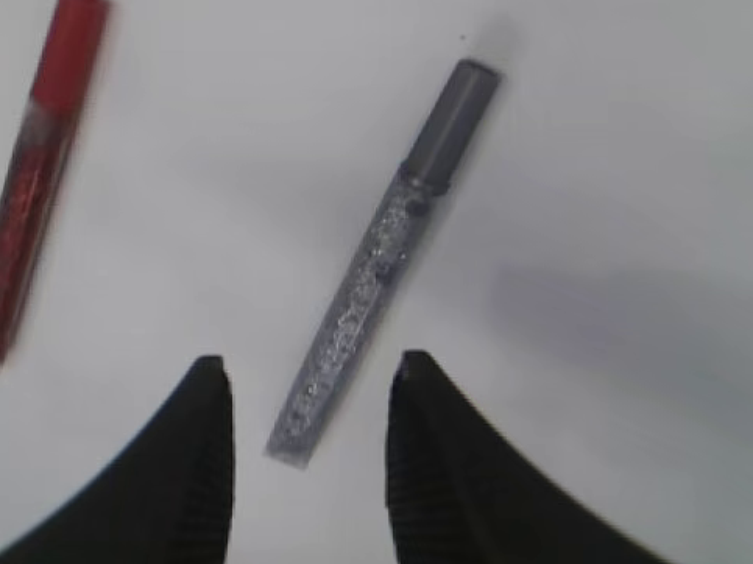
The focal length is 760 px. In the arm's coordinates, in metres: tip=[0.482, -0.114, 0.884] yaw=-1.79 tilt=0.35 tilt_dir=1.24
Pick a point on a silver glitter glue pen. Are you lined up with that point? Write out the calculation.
Silver glitter glue pen: at (387, 253)
Spot straight below the gripper: (410, 199)
Error right in the picture ≈ -0.005 m
Error up in the picture ≈ -0.014 m
Picture right, in the arm's axes = (cos(yaw), sin(yaw)) = (cos(-1.79), sin(-1.79)) = (-0.217, -0.976)
Picture up, in the arm's axes = (-sin(yaw), cos(yaw)) = (0.976, -0.217)
Move = error right × picture right + error up × picture up = -0.005 × (-0.217, -0.976) + (-0.014) × (0.976, -0.217) = (-0.013, 0.008) m
Goal = tip + move = (0.482, -0.114) + (-0.013, 0.008) = (0.469, -0.106) m
Distance to move = √((-0.013)² + 0.008²) = 0.015 m
Lined up (within 0.02 m)? 0.015 < 0.02, so yes
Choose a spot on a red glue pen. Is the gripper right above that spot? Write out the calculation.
Red glue pen: at (36, 176)
Spot straight below the gripper: (410, 199)
Error right in the picture ≈ -0.111 m
Error up in the picture ≈ -0.006 m (measured in the arm's xy plane; from this camera angle, the point appears above the landing spot)
Picture right, in the arm's axes = (cos(yaw), sin(yaw)) = (cos(-1.79), sin(-1.79)) = (-0.217, -0.976)
Picture up, in the arm's axes = (-sin(yaw), cos(yaw)) = (0.976, -0.217)
Move = error right × picture right + error up × picture up = -0.111 × (-0.217, -0.976) + (-0.006) × (0.976, -0.217) = (0.018, 0.110) m
Goal = tip + move = (0.482, -0.114) + (0.018, 0.110) = (0.500, -0.004) m
Distance to move = √(0.018² + 0.110²) = 0.111 m
Lined up (within 0.02 m)? 0.111 ≥ 0.02, so no
